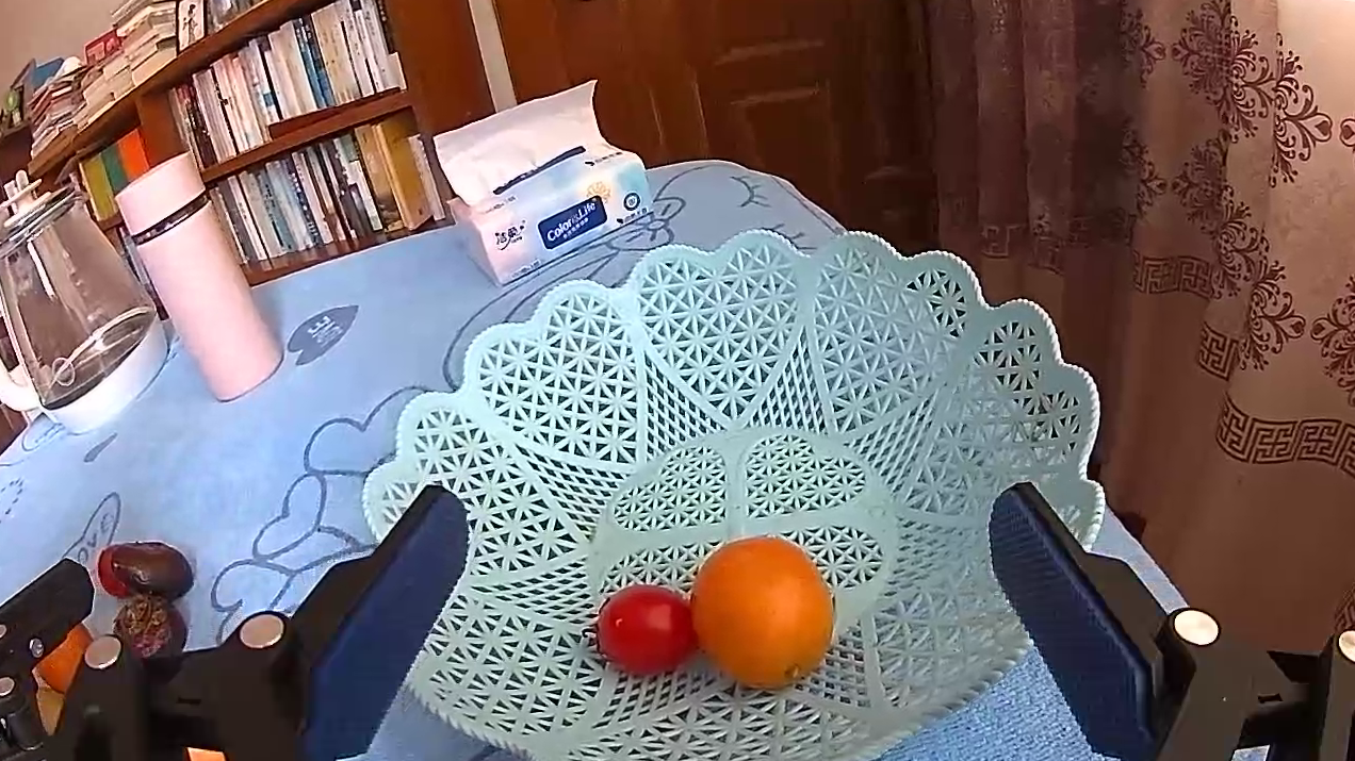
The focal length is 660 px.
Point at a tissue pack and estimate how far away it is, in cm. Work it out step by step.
Pixel: (572, 185)
Endpoints: (454, 219), (607, 142)
Apparent span = √((607 − 454)² + (219 − 142)²) = 171 px
True span ≈ 12.2 cm
Depth = focal length × true span / apparent span = 660 × 12.2 / 171 = 47.1 cm
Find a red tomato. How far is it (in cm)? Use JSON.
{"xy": [643, 627], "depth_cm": 15.8}
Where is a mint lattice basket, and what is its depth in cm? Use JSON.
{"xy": [845, 401], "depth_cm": 24.7}
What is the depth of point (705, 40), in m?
1.122
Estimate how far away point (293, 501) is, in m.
0.257
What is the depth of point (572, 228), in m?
0.435
